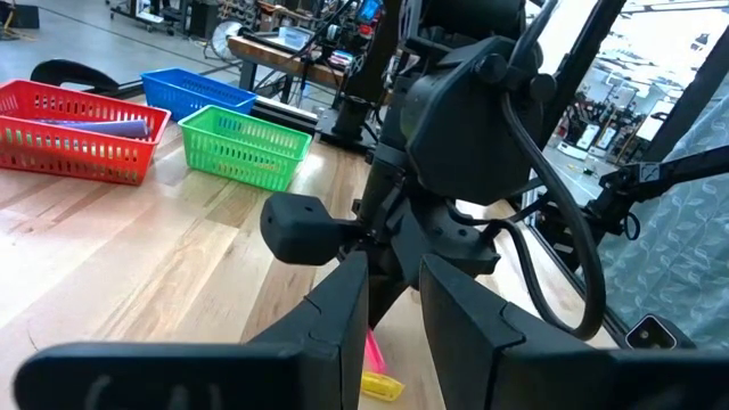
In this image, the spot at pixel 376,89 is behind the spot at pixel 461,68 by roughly 506 millimetres.
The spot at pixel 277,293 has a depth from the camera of 324 millimetres.
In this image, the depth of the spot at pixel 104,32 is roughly 3389 millimetres.
